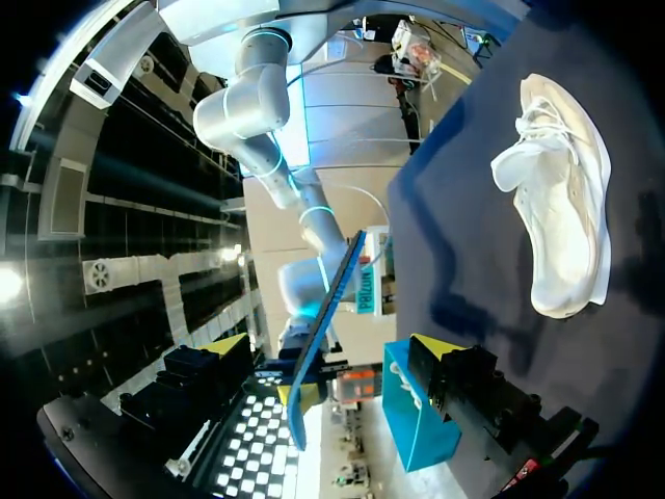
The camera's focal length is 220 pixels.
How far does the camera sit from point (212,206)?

It's 503.1 centimetres away.

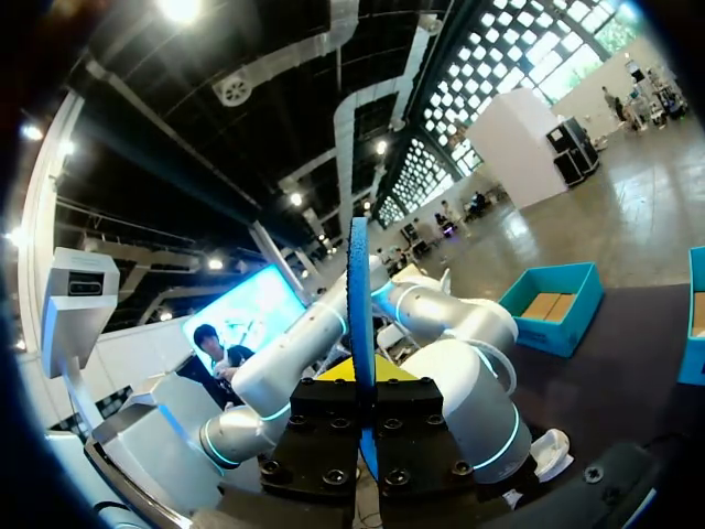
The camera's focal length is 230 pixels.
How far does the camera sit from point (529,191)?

It's 452.5 centimetres away.

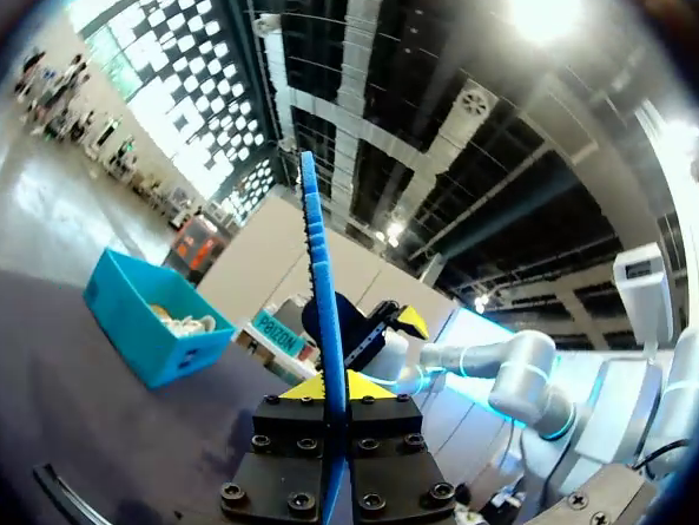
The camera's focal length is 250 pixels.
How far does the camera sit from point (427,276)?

It's 712.7 centimetres away.

